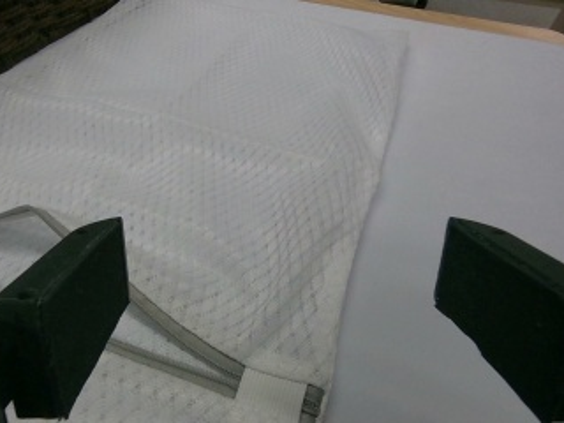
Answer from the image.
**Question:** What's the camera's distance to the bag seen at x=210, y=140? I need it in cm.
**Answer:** 23.7

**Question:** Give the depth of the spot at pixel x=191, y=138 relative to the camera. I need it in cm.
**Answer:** 23.7

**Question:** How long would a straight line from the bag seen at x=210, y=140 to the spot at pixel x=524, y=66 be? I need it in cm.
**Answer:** 26.8

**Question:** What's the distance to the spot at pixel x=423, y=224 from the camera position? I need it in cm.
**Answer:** 20.7

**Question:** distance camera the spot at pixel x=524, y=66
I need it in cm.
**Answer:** 32.8

